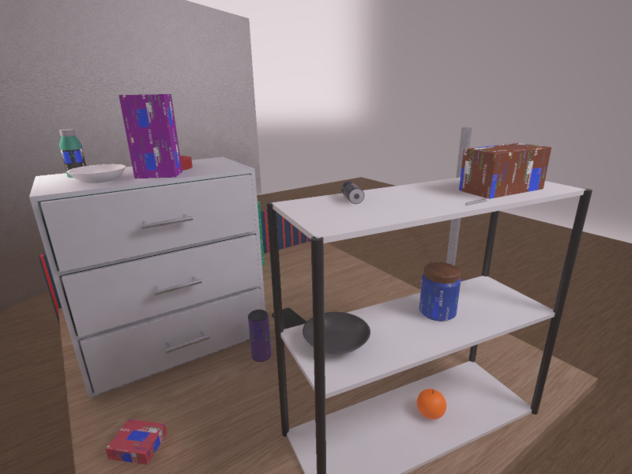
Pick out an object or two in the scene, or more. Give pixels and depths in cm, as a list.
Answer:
- jar (440, 291): 69.9 cm
- bowl (97, 176): 80.8 cm
- box (504, 169): 61.0 cm

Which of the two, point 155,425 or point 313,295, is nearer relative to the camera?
point 313,295

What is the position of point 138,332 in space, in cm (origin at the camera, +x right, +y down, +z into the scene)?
(-42.3, 22.9, 90.8)

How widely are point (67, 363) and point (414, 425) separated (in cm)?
90.2

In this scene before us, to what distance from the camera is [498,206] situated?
0.583m

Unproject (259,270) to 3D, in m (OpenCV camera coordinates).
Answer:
(-0.156, 0.093, 1.052)

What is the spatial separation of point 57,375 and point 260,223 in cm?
171.8

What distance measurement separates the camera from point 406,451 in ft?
2.442

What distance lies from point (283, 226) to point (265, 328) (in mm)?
790

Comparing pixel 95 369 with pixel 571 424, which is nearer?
pixel 95 369

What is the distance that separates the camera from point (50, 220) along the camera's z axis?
74.7cm

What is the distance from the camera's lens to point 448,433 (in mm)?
782

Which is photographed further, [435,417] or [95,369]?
[95,369]

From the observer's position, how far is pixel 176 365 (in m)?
0.988

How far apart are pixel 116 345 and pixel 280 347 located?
1.438 feet

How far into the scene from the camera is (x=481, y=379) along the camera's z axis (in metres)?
0.925

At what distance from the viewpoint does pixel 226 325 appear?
103.3 centimetres

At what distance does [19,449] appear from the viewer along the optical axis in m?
1.765
